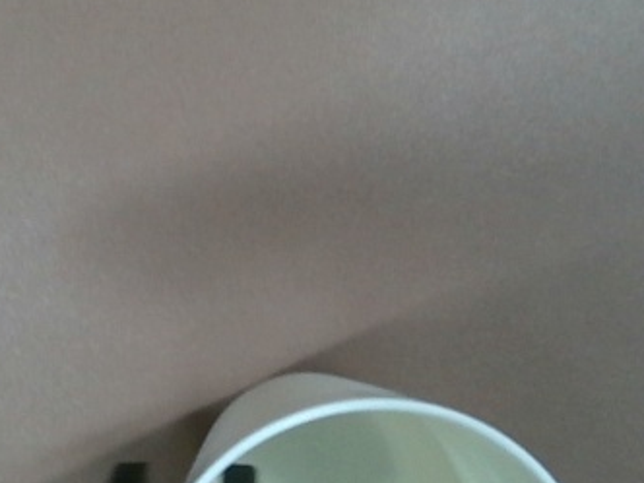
Guess how far the spot at 175,464 is from the lens. (Unit: inches)
7.9 in
Pick the nearer of the spot at 588,8 and the spot at 410,447.
The spot at 410,447
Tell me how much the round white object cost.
I can't tell what it cost from a photo.
How much distance separates the camera from the point at 68,68 (inches)?
7.8 in
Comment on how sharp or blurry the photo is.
The photo is soft and grainy, with little fine detail visible.
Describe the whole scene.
A white, round-rimmed object that looks like a cup or bowl is cut off by the bottom edge of the photo, with a pale greenish interior. Behind it is a plain brownish-grey surface with soft shadows. Two small dark shapes, possibly the gripper's fingertips, show at the bottom edge, one of them overlapping the rim.
